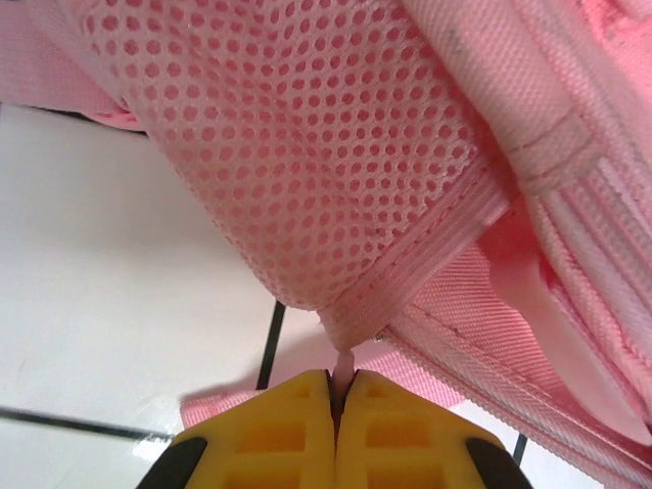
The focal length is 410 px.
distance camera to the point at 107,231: 129 mm
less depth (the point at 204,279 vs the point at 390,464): The point at 390,464
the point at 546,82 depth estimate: 63 mm
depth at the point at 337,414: 73 mm
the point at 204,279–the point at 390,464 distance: 93 mm
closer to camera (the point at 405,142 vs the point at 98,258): The point at 405,142
